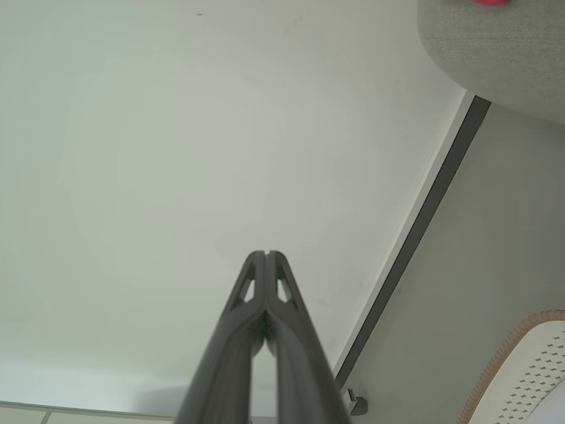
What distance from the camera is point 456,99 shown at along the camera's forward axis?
67.1 centimetres

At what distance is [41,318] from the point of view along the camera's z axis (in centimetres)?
80.9

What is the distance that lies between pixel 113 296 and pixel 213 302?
26.3 cm

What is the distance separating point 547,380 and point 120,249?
826 mm

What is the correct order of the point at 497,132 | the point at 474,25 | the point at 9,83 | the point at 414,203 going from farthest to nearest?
1. the point at 414,203
2. the point at 497,132
3. the point at 9,83
4. the point at 474,25

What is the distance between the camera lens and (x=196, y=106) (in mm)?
621

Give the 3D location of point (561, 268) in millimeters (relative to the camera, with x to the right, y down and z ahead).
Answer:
(421, 85, 475)

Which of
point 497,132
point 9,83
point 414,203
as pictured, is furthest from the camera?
point 414,203

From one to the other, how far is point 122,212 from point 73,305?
0.329m

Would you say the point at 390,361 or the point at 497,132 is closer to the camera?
the point at 497,132

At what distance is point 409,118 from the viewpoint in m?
0.679

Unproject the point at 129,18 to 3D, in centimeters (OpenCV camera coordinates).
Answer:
(-25.7, -32.4, 54.3)

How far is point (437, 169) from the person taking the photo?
725mm

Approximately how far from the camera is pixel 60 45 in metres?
0.547

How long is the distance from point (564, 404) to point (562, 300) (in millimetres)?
150

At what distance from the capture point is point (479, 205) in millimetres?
657

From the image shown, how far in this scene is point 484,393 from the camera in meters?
0.411

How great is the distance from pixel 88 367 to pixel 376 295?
2.954 ft

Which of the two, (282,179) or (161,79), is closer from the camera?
(161,79)

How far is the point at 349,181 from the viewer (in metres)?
0.730

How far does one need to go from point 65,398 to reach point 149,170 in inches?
34.97

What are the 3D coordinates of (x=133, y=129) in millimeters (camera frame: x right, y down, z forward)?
(-292, -160, 627)

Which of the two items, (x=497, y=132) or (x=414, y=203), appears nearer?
(x=497, y=132)
